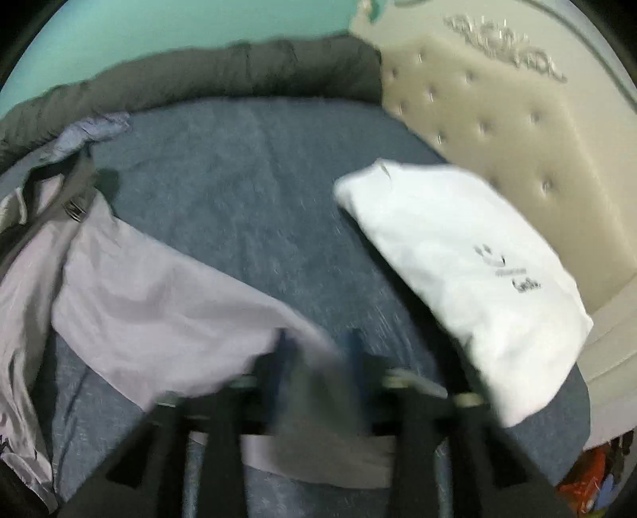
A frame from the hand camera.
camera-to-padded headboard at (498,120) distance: 32 centimeters.
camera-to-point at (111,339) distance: 16 centimeters.
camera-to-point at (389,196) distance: 26 centimeters.
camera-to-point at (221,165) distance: 34 centimeters.
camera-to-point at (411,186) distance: 26 centimeters.
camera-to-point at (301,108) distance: 53 centimeters.
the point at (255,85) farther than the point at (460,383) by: 30 centimeters.
